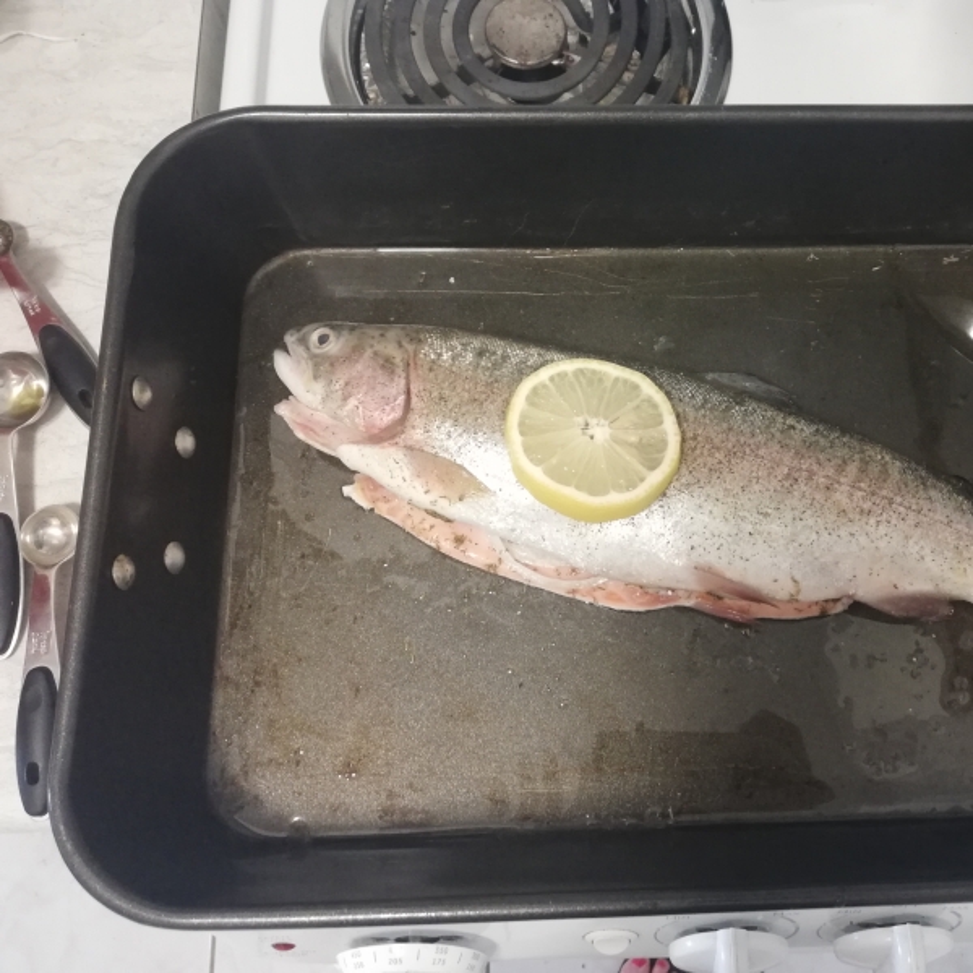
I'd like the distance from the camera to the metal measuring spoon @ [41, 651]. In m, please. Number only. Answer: 0.525
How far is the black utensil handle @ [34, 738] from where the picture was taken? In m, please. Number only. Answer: 0.509
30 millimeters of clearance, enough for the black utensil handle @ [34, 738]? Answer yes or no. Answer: yes
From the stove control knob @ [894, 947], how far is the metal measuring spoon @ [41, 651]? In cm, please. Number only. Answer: 35.7
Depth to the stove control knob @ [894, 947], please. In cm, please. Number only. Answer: 44.1
